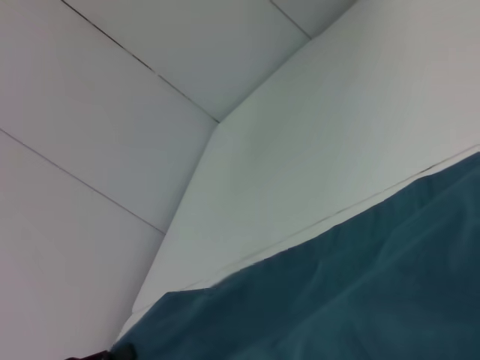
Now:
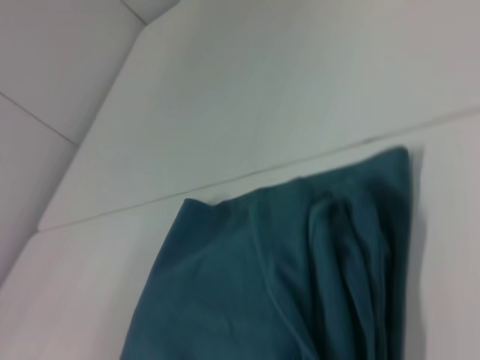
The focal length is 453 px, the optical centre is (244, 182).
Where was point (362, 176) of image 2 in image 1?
[423, 200]
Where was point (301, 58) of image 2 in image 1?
[355, 116]
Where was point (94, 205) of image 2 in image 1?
[179, 280]
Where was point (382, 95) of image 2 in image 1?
[433, 128]
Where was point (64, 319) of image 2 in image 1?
out of view
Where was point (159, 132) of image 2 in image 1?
[234, 205]
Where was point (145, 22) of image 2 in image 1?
[218, 121]
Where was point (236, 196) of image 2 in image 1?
[307, 243]
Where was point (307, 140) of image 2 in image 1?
[367, 181]
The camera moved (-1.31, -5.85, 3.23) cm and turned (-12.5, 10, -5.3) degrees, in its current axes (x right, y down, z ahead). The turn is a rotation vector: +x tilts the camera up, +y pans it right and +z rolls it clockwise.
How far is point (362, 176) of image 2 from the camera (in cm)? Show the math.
Same point in image 1: (423, 200)
Lens distortion: small
With the camera's turn undone = (423, 200) rotated by (12.5, -10, 5.3) degrees = (340, 114)
Parallax in y = 114 - 176 = -62 px
Pixels from centre = 114 - 182 = -68 px
Depth = (focal length * move down - pixels from centre * move ahead) / parallax = (453 * (-5.85) - (-68) * 3.23) / (-62) = (-2650.05 - (-219.64)) / (-62) = -2430.41 / (-62) = 39.2 cm
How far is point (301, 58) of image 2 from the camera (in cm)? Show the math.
Same point in image 1: (355, 116)
Lens distortion: small
With the camera's turn undone = (355, 116) rotated by (12.5, -10, 5.3) degrees = (288, 21)
Parallax in y = 21 - 58 = -37 px
Pixels from centre = 21 - 182 = -161 px
Depth = (focal length * move down - pixels from centre * move ahead) / parallax = (453 * (-5.85) - (-161) * 3.23) / (-37) = (-2650.05 - (-520.03)) / (-37) = -2130.02 / (-37) = 57.6 cm
